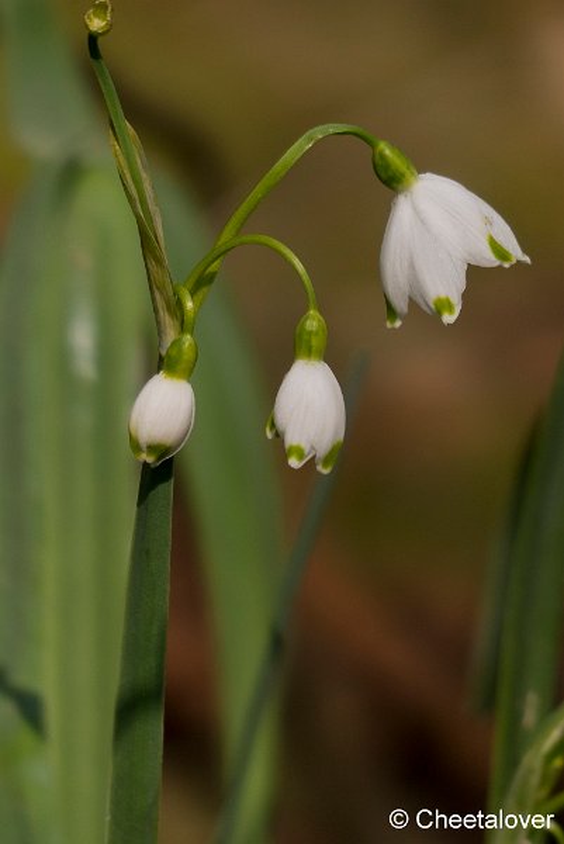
the nodding flower head near (310, 401) span - 0.019 m
the white petal near (398, 255) span - 0.015 m
the nodding flower head near (310, 401) width - 0.008 m
sensor-to-white petal near (398, 255) distance - 0.209 m
depth to the snowdrop-like flower near (435, 239) - 0.208 m
